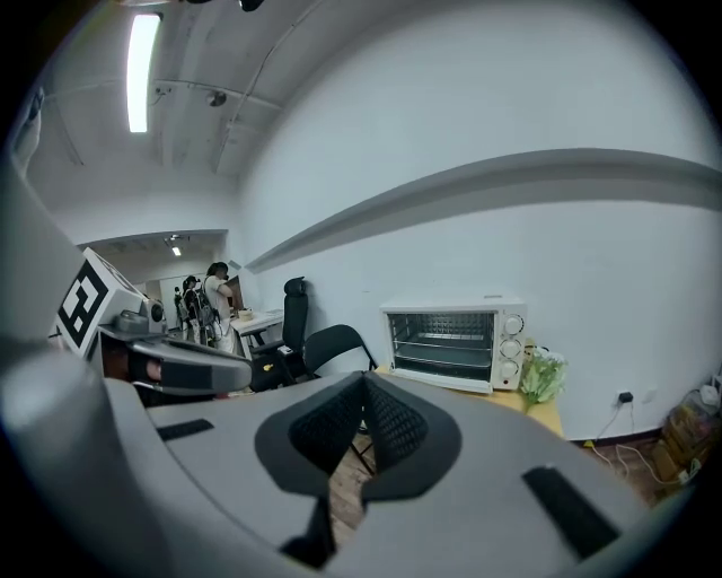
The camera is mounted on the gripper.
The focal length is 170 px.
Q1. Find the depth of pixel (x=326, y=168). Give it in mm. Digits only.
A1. 971

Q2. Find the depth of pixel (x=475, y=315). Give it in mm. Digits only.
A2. 611

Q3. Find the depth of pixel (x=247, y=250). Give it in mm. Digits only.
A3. 2192

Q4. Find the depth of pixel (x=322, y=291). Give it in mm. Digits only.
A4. 1421

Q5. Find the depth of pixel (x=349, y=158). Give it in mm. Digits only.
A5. 848

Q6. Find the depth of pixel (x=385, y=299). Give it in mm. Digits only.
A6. 1045

